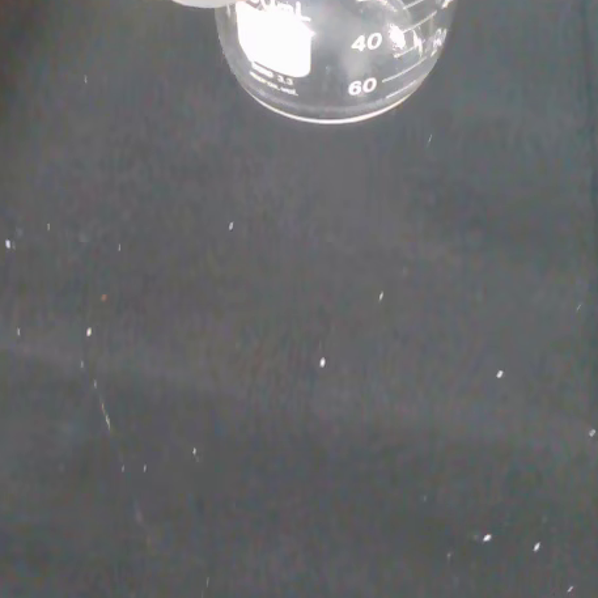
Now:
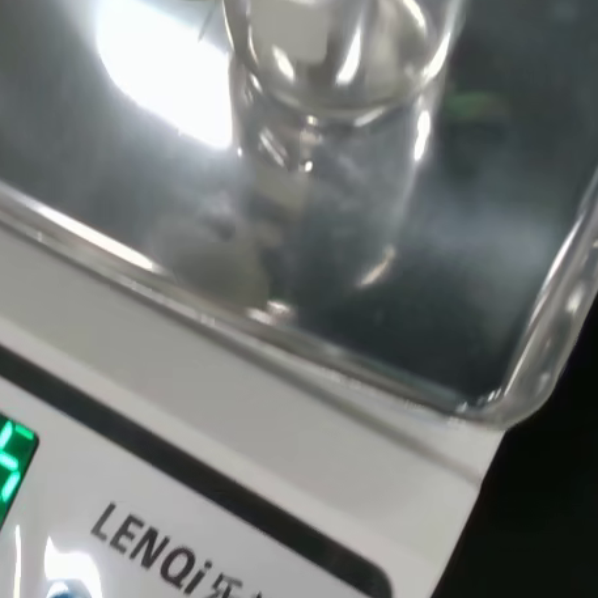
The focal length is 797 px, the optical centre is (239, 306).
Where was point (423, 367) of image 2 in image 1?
out of view
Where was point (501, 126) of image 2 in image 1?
out of view
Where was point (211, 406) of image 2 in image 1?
out of view
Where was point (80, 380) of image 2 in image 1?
out of view
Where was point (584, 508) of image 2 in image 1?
[14, 93]
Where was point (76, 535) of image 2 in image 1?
out of view
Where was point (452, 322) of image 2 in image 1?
out of view
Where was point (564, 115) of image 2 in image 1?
out of view
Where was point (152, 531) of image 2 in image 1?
out of view
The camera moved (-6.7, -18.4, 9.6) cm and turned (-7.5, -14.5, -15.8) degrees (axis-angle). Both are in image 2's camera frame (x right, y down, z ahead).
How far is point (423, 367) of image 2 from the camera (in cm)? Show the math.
In image 1: out of view, so can't triangulate
Depth ≈ 14.7 cm
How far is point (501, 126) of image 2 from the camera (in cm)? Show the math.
In image 1: out of view, so can't triangulate
Depth ≈ 16.7 cm
